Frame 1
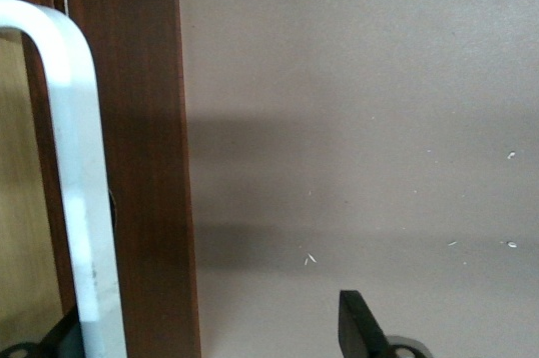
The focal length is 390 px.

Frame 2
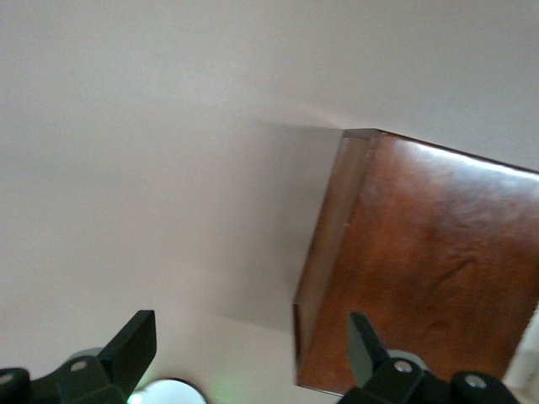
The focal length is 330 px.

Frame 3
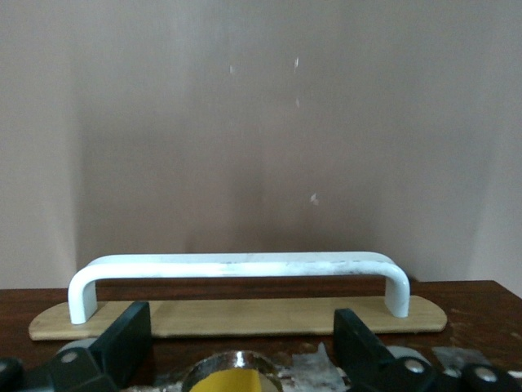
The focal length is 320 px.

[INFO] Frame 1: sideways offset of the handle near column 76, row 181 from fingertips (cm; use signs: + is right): -3.8
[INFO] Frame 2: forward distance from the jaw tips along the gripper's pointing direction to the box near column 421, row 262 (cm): 22.1
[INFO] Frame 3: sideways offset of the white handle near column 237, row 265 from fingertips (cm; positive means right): -0.4
